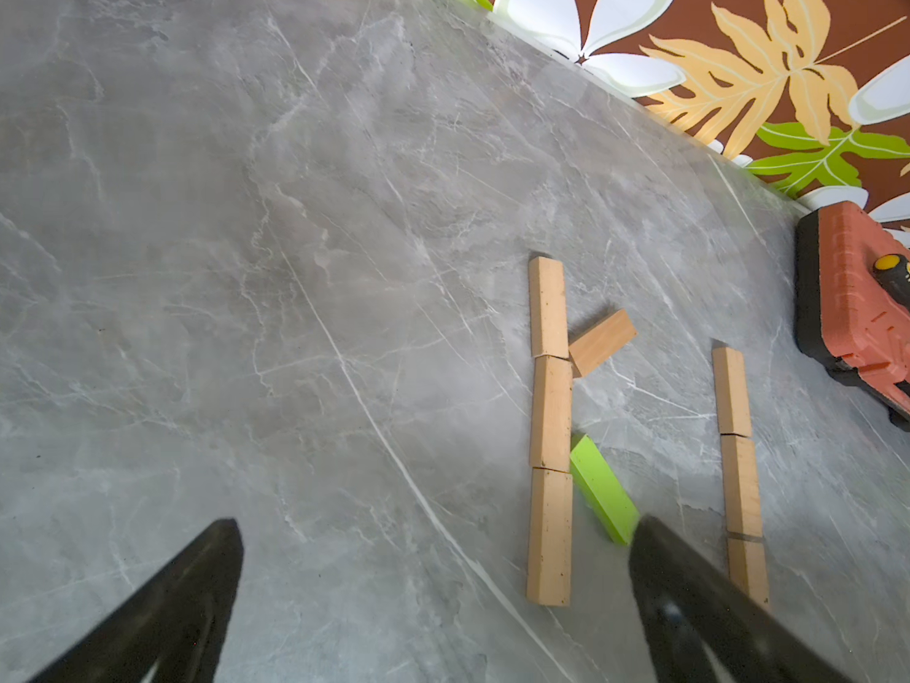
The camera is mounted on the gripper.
How far is the lime-green block at pixel (602,488) from my fingertips? -> roughly 251 millimetres
